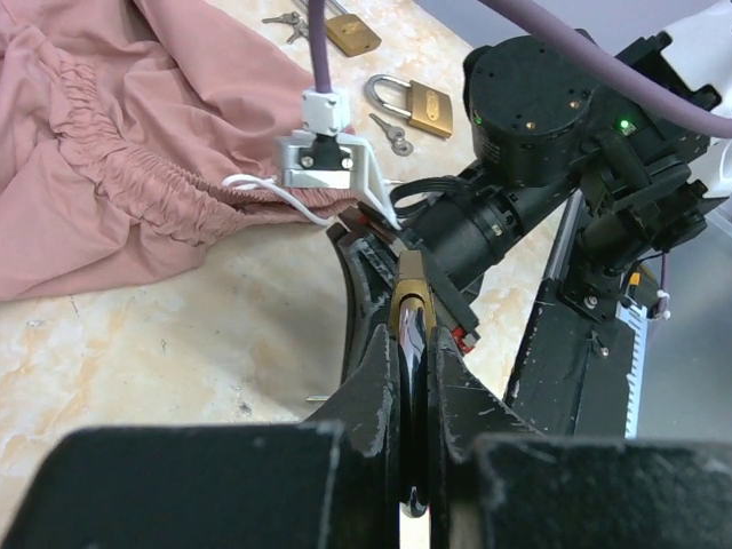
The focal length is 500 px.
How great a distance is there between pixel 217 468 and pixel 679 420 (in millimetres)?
548

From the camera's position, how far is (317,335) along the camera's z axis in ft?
1.20

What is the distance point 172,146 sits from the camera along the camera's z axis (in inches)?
14.71

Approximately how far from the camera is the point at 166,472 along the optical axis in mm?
34

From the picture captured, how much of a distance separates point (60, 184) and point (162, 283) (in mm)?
82

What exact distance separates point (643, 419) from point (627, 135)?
0.30m

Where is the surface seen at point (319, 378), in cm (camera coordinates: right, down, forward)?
(-3.1, 7.2, 34.9)

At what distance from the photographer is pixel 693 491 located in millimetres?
29

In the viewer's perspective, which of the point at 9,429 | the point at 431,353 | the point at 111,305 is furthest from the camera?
the point at 111,305

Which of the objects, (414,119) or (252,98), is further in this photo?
(414,119)

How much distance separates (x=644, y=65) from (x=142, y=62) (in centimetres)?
36.1

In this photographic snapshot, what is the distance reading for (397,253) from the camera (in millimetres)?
254

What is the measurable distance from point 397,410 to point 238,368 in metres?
0.27

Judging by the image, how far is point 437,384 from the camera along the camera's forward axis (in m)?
0.10

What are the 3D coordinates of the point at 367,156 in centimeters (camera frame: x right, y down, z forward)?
(0.1, -5.9, 25.0)

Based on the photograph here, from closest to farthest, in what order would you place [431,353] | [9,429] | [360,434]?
[360,434] → [431,353] → [9,429]

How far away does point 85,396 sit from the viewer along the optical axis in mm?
293

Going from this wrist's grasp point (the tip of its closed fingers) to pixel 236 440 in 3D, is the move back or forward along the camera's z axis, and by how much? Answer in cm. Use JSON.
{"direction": "back", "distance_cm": 11.3}

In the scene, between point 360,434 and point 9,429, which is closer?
point 360,434

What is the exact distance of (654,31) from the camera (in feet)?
2.05

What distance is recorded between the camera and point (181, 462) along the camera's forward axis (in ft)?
0.11

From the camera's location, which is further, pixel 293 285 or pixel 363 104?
pixel 363 104

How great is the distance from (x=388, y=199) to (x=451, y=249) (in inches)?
1.77

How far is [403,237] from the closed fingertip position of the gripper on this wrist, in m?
0.11

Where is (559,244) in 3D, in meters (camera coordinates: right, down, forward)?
(0.215, -0.034, 0.530)

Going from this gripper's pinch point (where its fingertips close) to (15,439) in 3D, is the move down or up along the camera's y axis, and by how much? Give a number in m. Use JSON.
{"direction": "down", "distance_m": 0.066}

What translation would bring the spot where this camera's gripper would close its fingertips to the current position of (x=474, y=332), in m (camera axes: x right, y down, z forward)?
(0.047, 0.014, 0.134)
